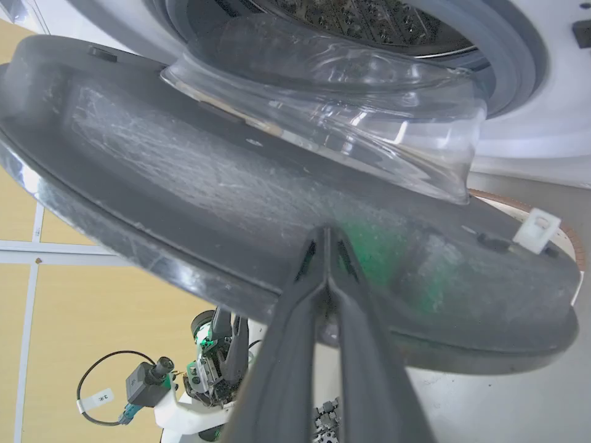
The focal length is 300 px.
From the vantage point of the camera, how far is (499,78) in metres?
0.202

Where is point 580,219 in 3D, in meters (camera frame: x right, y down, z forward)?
(0.474, -0.002, 0.457)

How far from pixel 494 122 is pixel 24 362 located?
1.240 m

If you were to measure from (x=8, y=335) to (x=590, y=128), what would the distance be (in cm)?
127.4

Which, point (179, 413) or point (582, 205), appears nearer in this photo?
point (179, 413)

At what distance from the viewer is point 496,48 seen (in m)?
0.168

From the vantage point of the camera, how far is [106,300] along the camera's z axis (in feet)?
3.140

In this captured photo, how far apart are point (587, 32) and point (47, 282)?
3.784 feet

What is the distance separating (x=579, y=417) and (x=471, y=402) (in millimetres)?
183

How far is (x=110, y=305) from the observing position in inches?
37.91

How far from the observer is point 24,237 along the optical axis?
854 mm

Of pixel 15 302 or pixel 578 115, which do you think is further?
pixel 15 302

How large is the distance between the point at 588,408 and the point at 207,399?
58.1 centimetres

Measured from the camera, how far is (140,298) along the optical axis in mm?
998

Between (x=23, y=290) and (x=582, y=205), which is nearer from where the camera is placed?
(x=582, y=205)

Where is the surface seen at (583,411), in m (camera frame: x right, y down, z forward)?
(0.465, 0.309, 0.435)

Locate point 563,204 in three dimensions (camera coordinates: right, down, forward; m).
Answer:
(0.460, -0.029, 0.477)

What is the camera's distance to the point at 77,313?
36.55 inches

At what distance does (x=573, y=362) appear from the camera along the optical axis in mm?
454

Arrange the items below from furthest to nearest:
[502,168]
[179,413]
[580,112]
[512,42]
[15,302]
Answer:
[15,302] → [502,168] → [179,413] → [580,112] → [512,42]

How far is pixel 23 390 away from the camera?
2.919 feet

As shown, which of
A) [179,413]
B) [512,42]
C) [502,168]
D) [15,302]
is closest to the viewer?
[512,42]

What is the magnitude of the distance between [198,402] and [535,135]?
455mm
